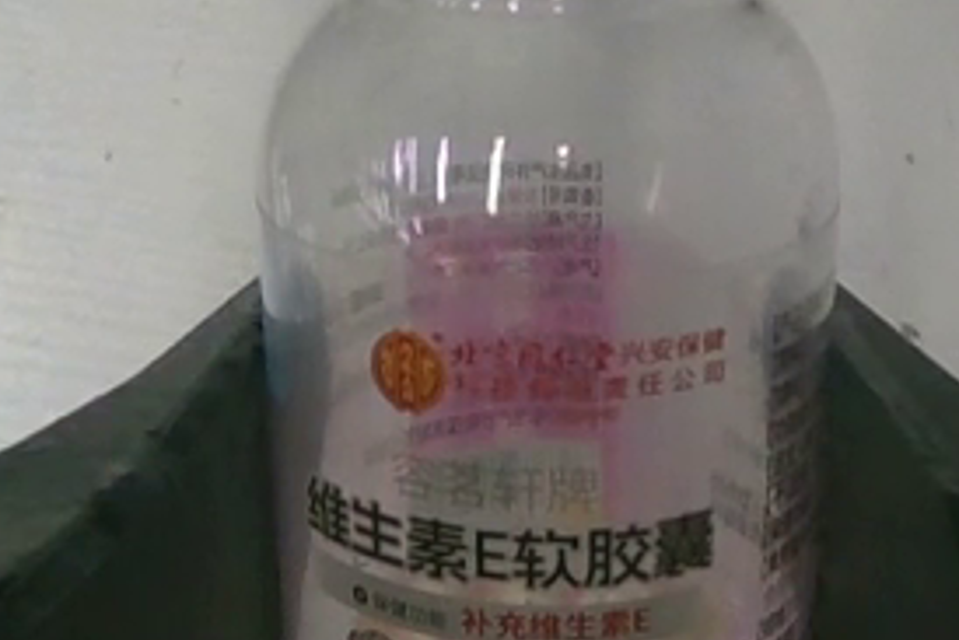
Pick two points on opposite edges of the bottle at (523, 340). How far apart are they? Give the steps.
True span ≈ 4.6 cm
Edges: (267, 340), (820, 340)
Span in pixels = 820 − 267 = 553 px
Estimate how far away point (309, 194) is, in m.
0.11
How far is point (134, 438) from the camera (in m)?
0.10
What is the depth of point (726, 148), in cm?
10.3
